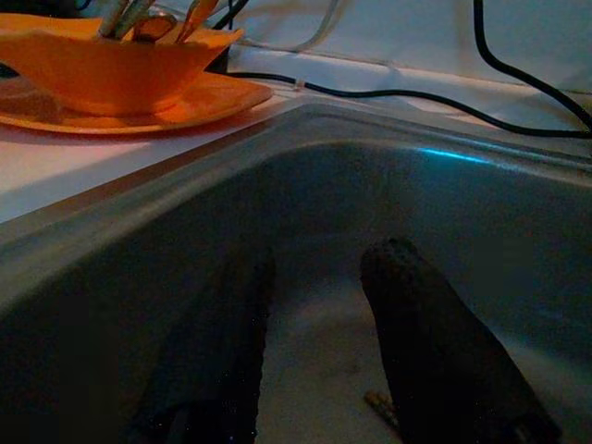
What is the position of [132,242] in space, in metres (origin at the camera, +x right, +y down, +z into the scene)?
(-0.073, 0.011, 0.167)

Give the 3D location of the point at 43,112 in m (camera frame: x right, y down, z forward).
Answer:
(-0.178, -0.076, 0.262)

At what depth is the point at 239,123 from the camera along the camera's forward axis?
0.291m

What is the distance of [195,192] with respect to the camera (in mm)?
203

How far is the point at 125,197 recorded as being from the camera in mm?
183

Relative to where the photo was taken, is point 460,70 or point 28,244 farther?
point 460,70

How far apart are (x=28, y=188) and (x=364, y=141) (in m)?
0.222

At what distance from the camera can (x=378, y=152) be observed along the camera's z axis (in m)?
0.295

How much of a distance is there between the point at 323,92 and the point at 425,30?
0.367 ft

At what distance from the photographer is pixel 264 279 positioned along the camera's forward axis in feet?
0.277

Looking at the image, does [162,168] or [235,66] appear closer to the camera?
[162,168]

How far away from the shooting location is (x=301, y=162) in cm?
27.5

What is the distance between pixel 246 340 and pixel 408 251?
0.046m

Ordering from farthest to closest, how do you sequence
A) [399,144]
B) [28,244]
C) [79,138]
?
[399,144] → [79,138] → [28,244]

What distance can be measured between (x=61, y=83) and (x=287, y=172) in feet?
0.518

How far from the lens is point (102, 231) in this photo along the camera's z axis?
0.522 ft

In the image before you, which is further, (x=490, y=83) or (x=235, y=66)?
(x=235, y=66)

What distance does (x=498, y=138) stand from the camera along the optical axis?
12.01 inches

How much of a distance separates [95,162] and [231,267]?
0.175 m

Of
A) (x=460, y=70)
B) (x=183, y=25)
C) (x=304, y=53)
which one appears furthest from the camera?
(x=304, y=53)

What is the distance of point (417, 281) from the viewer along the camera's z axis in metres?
0.078

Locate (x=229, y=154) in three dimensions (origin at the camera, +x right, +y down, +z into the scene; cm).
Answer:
(-4.2, -4.3, 24.4)

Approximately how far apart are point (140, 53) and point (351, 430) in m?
0.287
